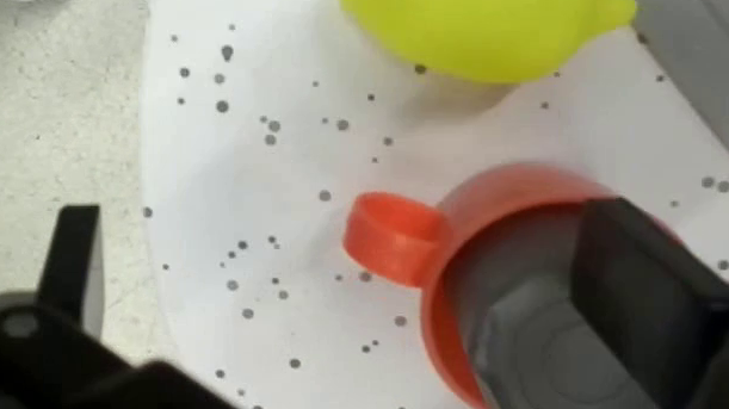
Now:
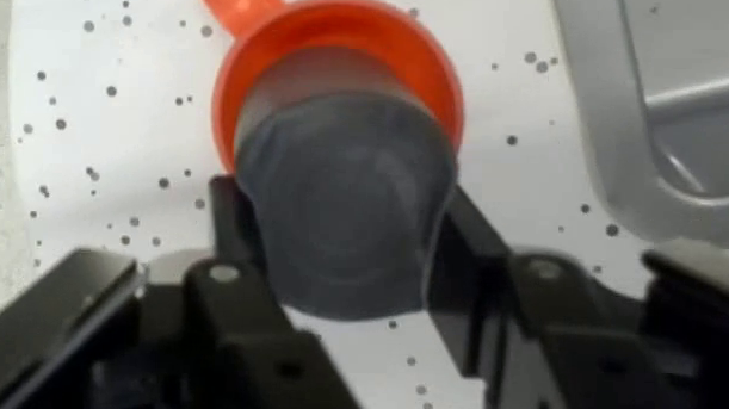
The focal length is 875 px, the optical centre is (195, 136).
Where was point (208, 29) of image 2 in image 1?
[365, 274]
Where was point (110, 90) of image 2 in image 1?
[293, 362]
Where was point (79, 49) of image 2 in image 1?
[248, 335]
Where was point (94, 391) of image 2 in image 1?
on the gripper
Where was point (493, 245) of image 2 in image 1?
on the gripper
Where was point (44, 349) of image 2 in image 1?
on the gripper
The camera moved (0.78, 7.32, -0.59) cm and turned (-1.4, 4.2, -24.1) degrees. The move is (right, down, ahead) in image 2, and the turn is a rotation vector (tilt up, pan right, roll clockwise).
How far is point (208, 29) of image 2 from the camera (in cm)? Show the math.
Match in image 1: (365, 274)
Lens distortion: small
Without the rotation = (365, 274) rotated by (1.4, -4.2, 24.1) degrees = (235, 295)
Disparity in y = 295 - 29 = 266 px
Pixels from centre = 295 - 136 = 159 px
Depth = (focal length × move down - pixels from centre × move ahead) / disparity = (875 × 7.32 - 159 × (-0.59)) / 266 = (6405 - (-93.81)) / 266 = 6498.81 / 266 = 24.4 cm
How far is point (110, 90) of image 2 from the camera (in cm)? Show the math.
Match in image 1: (293, 362)
Lens distortion: small
Without the rotation = (293, 362) rotated by (1.4, -4.2, 24.1) degrees = (135, 346)
Disparity in y = 346 - 90 = 256 px
Pixels from centre = 346 - 136 = 210 px
Depth = (focal length × move down - pixels from centre × move ahead) / disparity = (875 × 7.32 - 210 × (-0.59)) / 256 = (6405 - (-123.9)) / 256 = 6528.9 / 256 = 25.5 cm
